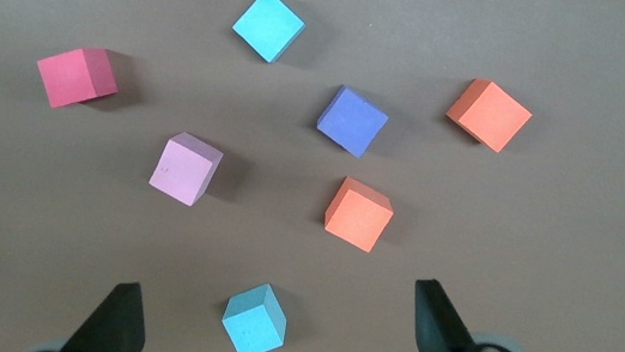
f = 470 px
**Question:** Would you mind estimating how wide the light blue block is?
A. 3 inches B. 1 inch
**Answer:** A

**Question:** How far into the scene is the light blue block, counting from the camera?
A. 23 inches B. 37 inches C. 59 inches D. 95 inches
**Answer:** A

